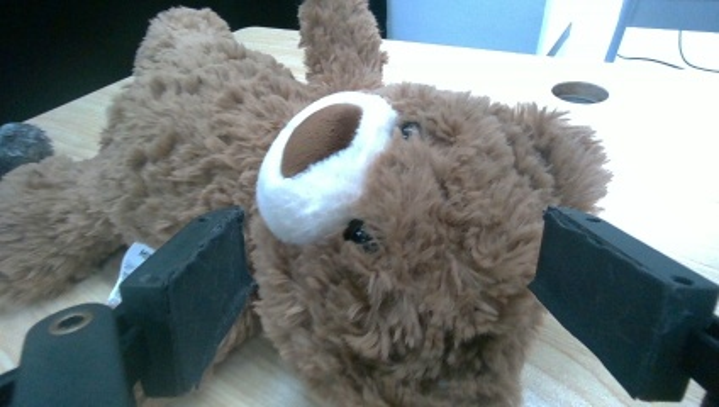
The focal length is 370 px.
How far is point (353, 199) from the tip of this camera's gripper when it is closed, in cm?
1.6

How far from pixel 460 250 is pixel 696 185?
250 mm

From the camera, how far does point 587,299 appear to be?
0.251ft

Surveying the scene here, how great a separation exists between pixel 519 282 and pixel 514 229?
0.55 inches

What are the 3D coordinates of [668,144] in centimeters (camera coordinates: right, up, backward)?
(24.2, 4.5, -28.6)

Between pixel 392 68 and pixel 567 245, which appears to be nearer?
pixel 567 245

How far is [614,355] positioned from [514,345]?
35 millimetres

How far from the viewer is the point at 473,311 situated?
0.10 metres

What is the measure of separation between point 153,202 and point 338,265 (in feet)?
0.35

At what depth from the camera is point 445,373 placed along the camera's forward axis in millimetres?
123

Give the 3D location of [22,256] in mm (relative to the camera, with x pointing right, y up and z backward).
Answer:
(-195, -31, -213)

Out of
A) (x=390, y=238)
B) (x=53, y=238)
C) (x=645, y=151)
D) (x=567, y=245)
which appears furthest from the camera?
(x=645, y=151)

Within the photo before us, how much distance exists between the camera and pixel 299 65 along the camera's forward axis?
0.49 m

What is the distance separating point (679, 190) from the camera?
0.25 metres

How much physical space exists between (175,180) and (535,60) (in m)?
0.42

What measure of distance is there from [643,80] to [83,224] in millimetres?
493

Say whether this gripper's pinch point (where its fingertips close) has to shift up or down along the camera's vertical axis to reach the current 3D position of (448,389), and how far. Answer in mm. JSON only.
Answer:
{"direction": "down", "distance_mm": 56}

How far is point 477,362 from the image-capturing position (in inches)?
4.56

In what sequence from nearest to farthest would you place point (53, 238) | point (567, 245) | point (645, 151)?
1. point (567, 245)
2. point (53, 238)
3. point (645, 151)

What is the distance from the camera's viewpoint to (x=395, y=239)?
0.12 metres

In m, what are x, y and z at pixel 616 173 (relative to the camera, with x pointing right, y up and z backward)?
(0.187, 0.021, -0.266)

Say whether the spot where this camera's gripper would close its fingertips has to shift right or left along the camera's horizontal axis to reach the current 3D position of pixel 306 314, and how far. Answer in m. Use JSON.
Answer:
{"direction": "left", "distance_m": 0.027}

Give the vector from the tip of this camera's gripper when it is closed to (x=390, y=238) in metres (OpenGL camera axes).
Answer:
(0.001, -0.005, -0.005)

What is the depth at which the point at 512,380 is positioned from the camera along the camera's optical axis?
11.4cm

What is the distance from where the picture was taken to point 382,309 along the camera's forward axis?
119 mm

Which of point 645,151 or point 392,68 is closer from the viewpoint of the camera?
point 645,151

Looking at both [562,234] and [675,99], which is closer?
[562,234]
